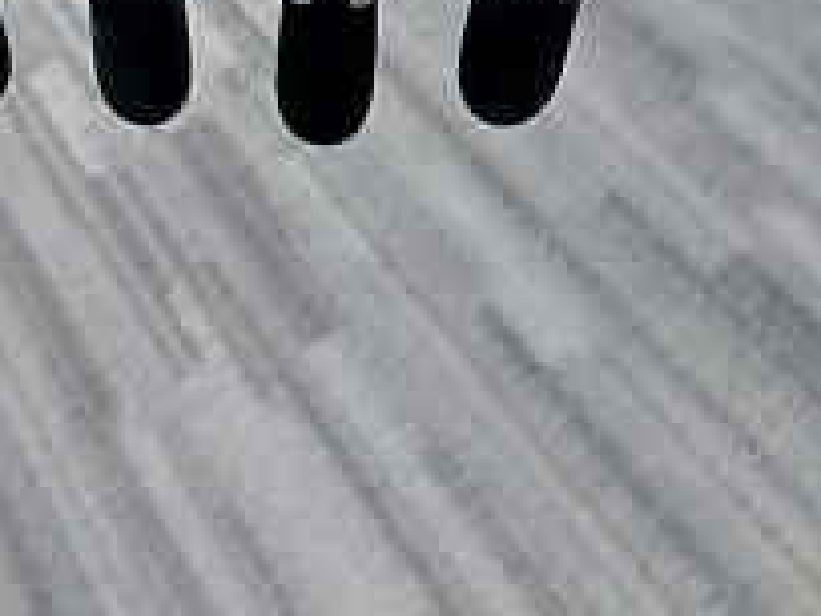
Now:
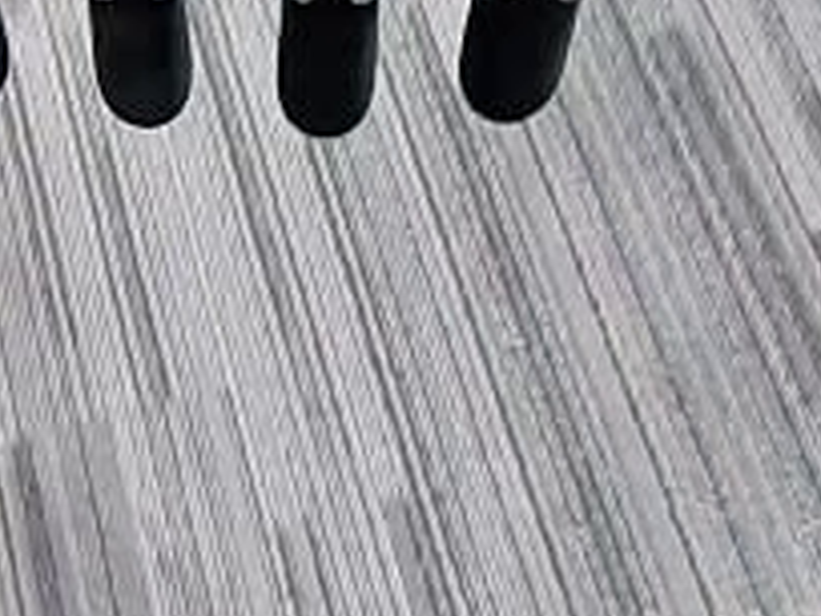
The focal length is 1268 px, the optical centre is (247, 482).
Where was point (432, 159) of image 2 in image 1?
[554, 441]
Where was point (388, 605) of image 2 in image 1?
out of view
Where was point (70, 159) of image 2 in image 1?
[208, 542]
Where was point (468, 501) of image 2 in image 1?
out of view
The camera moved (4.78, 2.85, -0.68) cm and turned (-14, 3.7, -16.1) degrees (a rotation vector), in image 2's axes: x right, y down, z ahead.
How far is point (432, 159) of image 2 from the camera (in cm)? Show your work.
Match in image 1: (554, 441)
Lens distortion: small
Corrected for the turn = (554, 441) rotated by (14, -3.7, 16.1) degrees = (520, 208)
Shift in x = 520 - 432 = 88 px
Pixels from centre = 520 - 247 = 273 px
Depth = (focal length * move right - pixels from centre * move ahead) / shift = (1268 * 4.78 - 273 * (-0.68)) / 88 = (6061.04 - (-185.64)) / 88 = 6246.68 / 88 = 71.0 cm
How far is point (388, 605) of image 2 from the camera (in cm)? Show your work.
Match in image 1: out of view, so can't triangulate
Depth by eye ~ 62.9 cm
